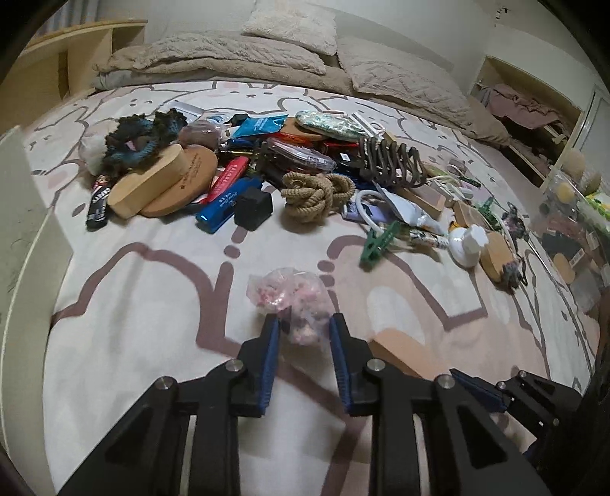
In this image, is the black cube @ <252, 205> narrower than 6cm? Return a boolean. true
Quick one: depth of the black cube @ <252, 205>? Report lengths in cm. roughly 19cm
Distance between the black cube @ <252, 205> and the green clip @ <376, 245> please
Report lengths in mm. roughly 108mm
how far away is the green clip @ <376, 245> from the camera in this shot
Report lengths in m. roughly 0.19m
